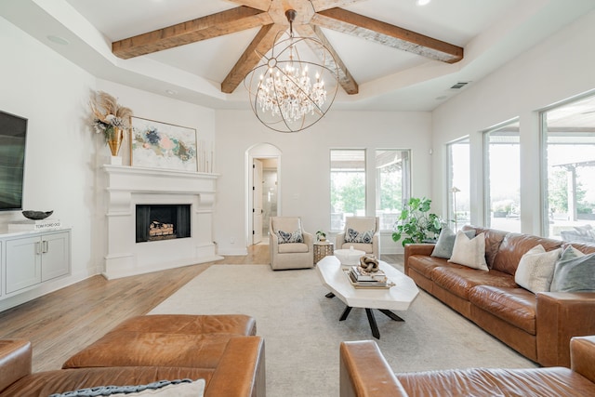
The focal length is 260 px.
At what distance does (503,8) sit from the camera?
9.56 feet

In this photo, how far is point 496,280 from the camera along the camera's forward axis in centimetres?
261

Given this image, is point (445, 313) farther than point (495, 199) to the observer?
No

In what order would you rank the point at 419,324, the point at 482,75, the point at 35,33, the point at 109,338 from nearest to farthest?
the point at 109,338 < the point at 419,324 < the point at 35,33 < the point at 482,75

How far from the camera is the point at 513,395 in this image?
107 centimetres

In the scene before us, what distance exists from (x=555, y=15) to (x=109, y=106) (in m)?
5.87

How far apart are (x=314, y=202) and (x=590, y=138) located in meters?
4.15

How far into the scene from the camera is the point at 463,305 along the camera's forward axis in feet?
8.50

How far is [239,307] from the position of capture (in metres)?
2.94

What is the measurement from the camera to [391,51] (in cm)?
397

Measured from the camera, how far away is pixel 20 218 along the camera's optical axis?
3109 mm

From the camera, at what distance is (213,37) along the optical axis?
11.0ft

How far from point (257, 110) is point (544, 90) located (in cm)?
463

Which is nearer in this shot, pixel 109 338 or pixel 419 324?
pixel 109 338

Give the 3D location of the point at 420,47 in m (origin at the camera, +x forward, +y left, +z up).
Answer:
(3.53, -1.68, 2.05)

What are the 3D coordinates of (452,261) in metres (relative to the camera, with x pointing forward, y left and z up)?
(3.27, -1.95, -0.80)

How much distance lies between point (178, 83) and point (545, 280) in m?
5.46

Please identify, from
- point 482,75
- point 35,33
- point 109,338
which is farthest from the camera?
point 482,75

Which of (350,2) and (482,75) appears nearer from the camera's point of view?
(350,2)

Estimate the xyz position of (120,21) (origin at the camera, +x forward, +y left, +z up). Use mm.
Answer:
(3271, 2239, 2233)

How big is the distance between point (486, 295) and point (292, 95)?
2877mm

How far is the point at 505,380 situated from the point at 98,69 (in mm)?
5555

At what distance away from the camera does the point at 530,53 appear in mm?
3295
